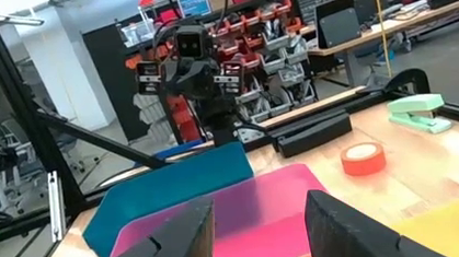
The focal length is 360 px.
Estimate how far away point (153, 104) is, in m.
2.95
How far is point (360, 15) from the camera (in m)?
2.55
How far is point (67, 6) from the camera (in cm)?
468.5
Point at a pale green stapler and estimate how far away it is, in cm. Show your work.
Position in the image: (412, 108)
Edges: (419, 94), (419, 129)
Size in the image = 129 − 94 = 35 px
True size ≈ 5.7 cm
Depth = focal length × true size / size in the image = 360 × 5.7 / 35 = 58.6 cm
